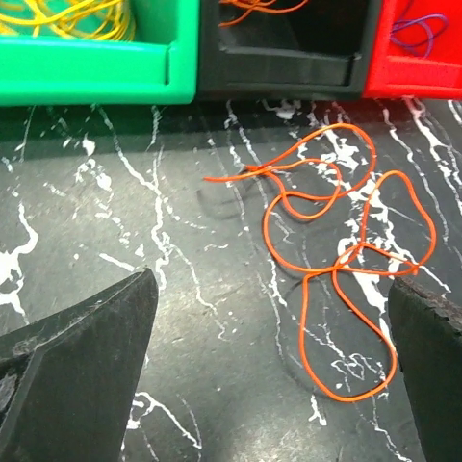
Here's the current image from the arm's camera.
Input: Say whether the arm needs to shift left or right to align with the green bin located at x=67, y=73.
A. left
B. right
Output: A. left
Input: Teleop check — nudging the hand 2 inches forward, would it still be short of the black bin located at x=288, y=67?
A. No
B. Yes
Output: B. Yes
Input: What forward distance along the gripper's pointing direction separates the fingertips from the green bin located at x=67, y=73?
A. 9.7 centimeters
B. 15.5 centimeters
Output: A. 9.7 centimeters
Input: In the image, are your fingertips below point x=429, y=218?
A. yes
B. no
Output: A. yes
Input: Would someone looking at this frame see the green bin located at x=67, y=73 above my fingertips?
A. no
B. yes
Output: B. yes
